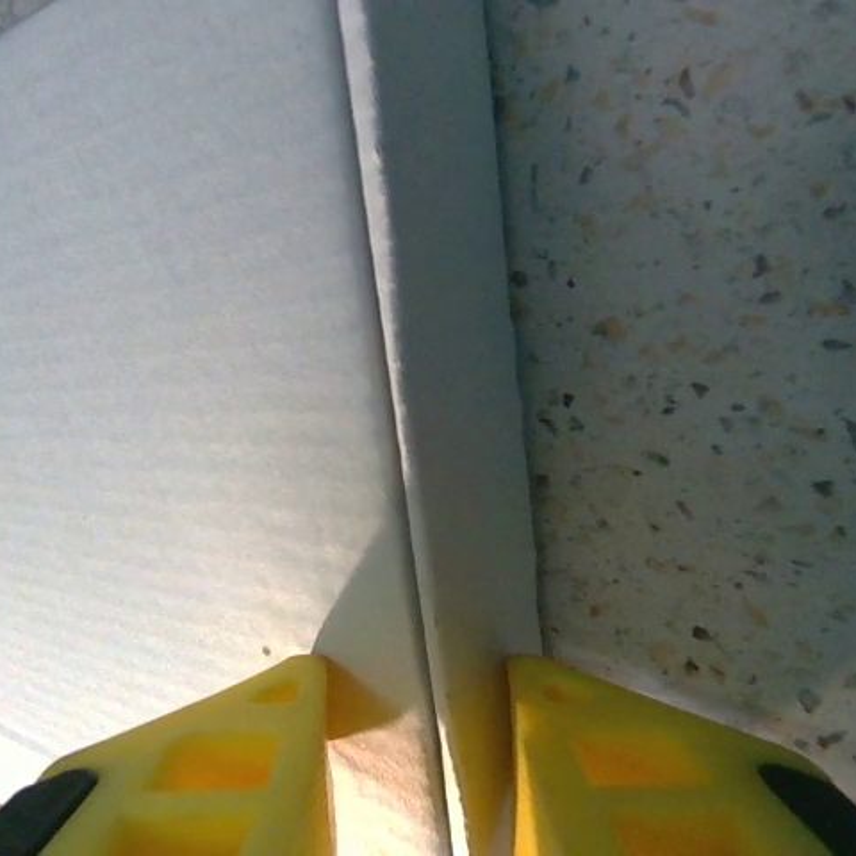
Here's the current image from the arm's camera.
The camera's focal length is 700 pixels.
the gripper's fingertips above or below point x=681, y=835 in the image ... above
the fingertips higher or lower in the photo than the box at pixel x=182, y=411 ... lower
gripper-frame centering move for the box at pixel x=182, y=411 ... left: 1 inch / up: 1 inch
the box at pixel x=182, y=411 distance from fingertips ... 2 inches
